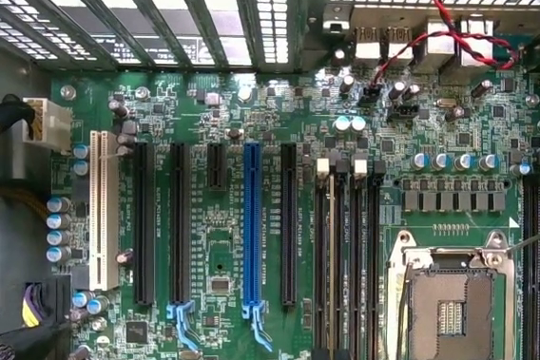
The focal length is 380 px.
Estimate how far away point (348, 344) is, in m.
0.217
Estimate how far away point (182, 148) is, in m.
0.210
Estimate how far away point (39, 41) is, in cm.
18.0
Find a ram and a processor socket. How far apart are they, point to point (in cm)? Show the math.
Ram: at (331, 273), depth: about 21.3 cm
Processor socket: at (452, 315), depth: about 22.0 cm
Difference in the image plane: about 7.7 cm
Depth difference = 22.0 - 21.3 = 0.7 cm
Straight-line distance = sqrt(difference in the image plane^2 + depth difference^2) = sqrt(7.7^2 + 0.7^2) = 7.7 cm
